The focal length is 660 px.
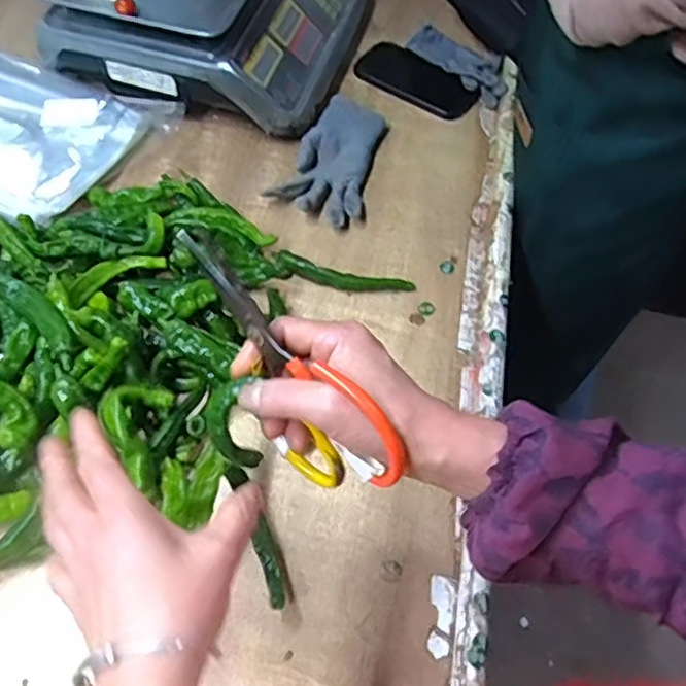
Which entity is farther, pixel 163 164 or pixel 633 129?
pixel 163 164

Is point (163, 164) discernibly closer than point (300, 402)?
No

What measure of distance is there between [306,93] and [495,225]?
29.2 centimetres

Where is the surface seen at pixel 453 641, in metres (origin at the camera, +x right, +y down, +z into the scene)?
(0.086, 0.232, 0.509)

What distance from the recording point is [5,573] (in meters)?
0.53

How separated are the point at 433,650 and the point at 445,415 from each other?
0.26m

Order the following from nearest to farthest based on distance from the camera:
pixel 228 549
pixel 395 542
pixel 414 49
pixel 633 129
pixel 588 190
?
pixel 228 549 < pixel 395 542 < pixel 633 129 < pixel 588 190 < pixel 414 49

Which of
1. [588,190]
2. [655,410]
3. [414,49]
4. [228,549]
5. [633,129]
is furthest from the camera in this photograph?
[655,410]

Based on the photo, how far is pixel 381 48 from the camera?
91.5 cm

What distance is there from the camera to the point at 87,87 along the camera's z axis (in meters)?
0.81

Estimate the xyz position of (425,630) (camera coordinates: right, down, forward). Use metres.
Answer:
(0.066, 0.229, 0.522)

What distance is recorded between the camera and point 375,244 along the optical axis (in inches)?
28.87

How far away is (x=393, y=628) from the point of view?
0.52 m

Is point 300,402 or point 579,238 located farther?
point 579,238

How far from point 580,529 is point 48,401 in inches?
16.62

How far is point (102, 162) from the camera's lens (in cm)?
74.2

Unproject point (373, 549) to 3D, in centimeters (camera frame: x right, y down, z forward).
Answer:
(2.6, 17.5, 55.4)

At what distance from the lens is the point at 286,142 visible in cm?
81.1

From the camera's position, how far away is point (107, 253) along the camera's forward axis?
0.64 m

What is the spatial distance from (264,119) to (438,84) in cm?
25.5

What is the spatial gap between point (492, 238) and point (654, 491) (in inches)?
16.76

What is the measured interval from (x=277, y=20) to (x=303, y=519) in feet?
2.00

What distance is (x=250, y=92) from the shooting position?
0.76 metres
